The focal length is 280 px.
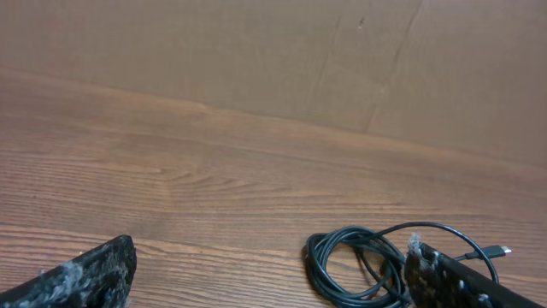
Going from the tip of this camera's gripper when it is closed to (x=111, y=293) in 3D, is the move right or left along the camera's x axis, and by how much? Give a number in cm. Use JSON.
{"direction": "left", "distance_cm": 4.8}

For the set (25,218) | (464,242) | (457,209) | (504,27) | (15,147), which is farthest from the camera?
(504,27)

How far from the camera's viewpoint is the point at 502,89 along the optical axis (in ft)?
2.069

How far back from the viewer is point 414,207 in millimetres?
436

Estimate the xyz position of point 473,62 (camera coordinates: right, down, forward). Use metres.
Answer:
(0.429, -0.199, 0.592)

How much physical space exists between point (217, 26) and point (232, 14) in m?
0.035

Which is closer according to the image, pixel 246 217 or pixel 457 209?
pixel 246 217

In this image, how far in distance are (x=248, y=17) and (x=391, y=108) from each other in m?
0.371

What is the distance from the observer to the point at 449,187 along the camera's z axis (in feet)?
1.695

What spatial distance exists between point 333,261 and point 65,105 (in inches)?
19.40

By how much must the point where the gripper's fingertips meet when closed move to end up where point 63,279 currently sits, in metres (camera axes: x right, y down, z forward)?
(-0.048, -0.005, -0.032)

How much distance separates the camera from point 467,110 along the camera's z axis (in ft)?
2.146

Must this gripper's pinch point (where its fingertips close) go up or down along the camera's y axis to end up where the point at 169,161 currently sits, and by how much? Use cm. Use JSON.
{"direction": "up", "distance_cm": 2.4}

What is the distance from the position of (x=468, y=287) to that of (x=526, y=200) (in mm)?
659

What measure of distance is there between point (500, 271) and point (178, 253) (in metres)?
0.399

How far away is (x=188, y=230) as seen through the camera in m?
0.303

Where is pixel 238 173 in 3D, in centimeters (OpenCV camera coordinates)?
(-5.3, 2.7, 41.2)

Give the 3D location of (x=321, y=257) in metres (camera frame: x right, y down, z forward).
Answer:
(0.050, 0.108, 0.292)

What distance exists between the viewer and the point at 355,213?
15.39 inches

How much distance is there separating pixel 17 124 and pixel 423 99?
0.752 m

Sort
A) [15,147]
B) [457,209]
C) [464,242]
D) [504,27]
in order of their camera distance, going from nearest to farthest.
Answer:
[15,147]
[464,242]
[457,209]
[504,27]

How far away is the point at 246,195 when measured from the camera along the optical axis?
1.222 ft

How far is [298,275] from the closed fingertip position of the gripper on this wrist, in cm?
21.2

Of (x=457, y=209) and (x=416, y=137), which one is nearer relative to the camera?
(x=457, y=209)

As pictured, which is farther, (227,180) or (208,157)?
(208,157)

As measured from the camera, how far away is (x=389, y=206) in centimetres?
42.3

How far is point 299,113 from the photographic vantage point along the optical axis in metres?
0.623
